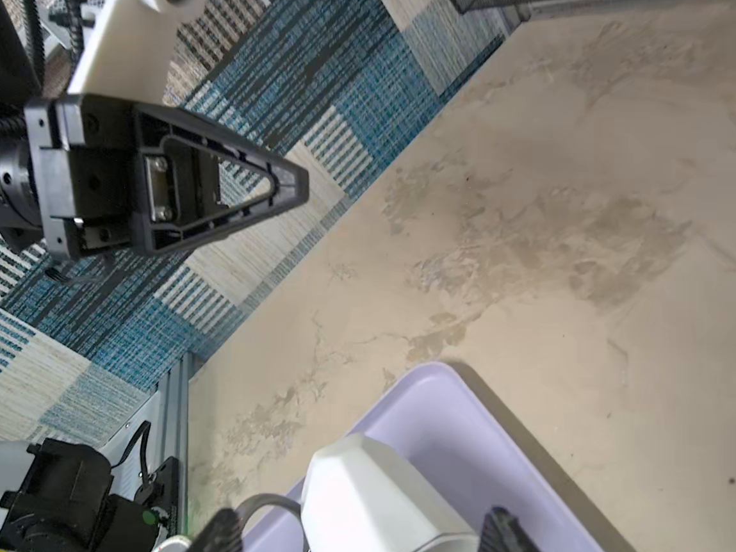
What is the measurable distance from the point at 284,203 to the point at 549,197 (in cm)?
28.0

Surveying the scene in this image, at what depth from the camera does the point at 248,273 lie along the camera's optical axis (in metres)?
0.719

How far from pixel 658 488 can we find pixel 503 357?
12.3cm

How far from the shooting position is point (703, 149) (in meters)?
0.320

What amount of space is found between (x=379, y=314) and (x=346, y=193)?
0.323 meters

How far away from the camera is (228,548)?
0.251 ft

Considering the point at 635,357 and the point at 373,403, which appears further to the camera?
the point at 373,403

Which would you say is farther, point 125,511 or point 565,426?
point 125,511

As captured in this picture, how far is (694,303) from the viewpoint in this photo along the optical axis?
0.850 ft

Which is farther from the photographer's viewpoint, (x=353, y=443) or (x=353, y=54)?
(x=353, y=54)

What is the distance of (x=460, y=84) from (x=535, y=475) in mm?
630

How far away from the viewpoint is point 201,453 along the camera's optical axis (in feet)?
1.676

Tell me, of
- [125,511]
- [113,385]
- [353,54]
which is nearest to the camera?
[125,511]

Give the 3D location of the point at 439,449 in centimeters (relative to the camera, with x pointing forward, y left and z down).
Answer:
(30.6, -5.0, 11.6)

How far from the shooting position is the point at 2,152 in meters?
0.225

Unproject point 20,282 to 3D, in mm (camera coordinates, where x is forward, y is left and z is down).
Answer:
(608, 497, 9)

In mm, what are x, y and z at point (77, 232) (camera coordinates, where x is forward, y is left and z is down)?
(192, 130, -18)

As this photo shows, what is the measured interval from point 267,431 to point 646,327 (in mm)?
356

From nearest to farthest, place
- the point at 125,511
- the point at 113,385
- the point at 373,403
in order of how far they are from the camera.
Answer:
1. the point at 373,403
2. the point at 125,511
3. the point at 113,385

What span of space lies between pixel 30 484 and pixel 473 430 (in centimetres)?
37.9

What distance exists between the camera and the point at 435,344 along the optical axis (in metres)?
0.375

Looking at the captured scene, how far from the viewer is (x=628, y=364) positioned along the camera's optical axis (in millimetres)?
261

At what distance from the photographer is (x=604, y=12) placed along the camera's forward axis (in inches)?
20.62
